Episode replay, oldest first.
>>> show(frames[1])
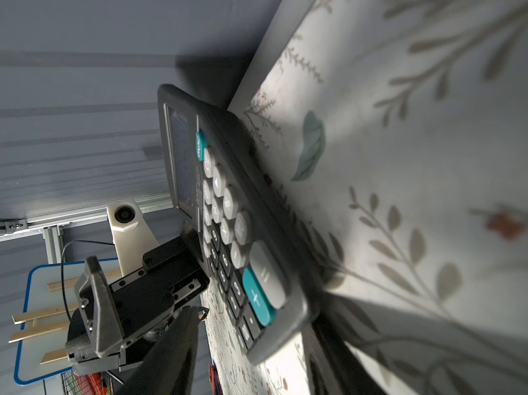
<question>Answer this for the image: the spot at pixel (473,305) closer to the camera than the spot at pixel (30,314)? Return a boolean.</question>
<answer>true</answer>
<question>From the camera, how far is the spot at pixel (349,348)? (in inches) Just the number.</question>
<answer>2.9</answer>
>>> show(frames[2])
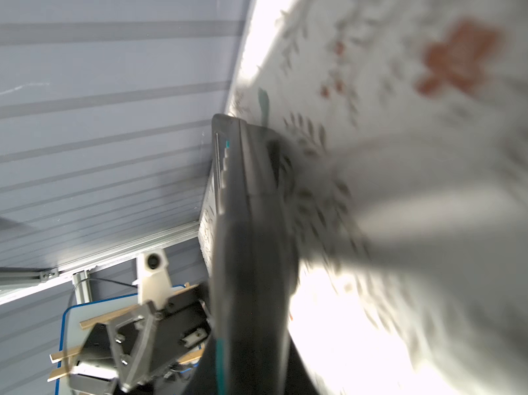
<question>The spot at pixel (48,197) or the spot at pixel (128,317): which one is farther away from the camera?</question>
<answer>spot at pixel (48,197)</answer>
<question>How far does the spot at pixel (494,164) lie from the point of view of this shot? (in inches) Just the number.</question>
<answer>1.9</answer>
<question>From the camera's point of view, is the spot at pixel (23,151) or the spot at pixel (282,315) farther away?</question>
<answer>spot at pixel (23,151)</answer>
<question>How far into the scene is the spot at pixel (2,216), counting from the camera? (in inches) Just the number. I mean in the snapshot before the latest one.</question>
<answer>19.0</answer>
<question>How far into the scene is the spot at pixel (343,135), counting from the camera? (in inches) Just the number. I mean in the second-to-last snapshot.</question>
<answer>2.4</answer>
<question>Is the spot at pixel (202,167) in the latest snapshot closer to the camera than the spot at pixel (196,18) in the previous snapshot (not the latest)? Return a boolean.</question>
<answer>false</answer>
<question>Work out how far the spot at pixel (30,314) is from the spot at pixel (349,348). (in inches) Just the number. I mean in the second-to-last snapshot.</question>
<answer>24.7</answer>
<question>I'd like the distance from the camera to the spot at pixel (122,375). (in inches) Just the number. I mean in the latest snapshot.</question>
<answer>8.4</answer>
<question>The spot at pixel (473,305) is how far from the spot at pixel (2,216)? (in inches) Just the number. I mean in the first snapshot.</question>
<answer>30.6</answer>
